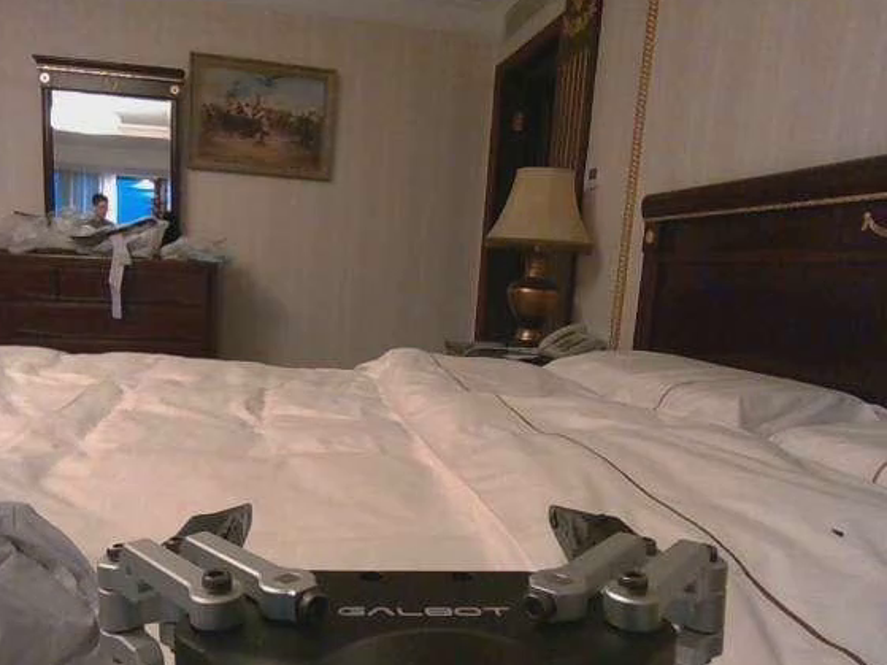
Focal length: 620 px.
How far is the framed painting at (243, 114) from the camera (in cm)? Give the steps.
True size ≈ 80.5 cm
Edge pixels: (191, 110), (333, 123)
Size in the image = √((333 - 191)² + (123 - 110)²) = 143 px
Depth = focal length · true size / size in the image = 620 · 80.5 / 143 = 349.0 cm
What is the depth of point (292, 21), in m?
3.50
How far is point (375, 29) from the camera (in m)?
3.58
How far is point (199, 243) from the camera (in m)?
3.20
